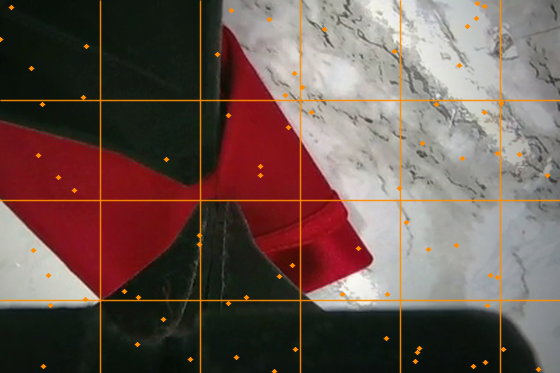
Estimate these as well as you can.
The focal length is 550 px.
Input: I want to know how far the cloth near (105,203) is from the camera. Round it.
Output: approximately 17 centimetres
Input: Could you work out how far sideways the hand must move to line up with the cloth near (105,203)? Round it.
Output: left 4 centimetres
